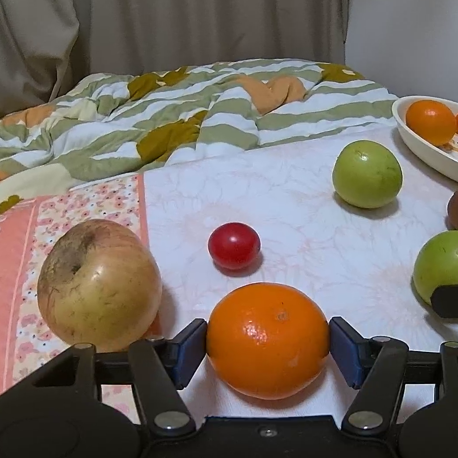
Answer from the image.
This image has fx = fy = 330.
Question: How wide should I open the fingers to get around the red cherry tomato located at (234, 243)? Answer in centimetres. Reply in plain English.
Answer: About 3.2 centimeters.

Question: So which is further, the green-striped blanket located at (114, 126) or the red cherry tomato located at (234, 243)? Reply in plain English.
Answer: The green-striped blanket, I'd say.

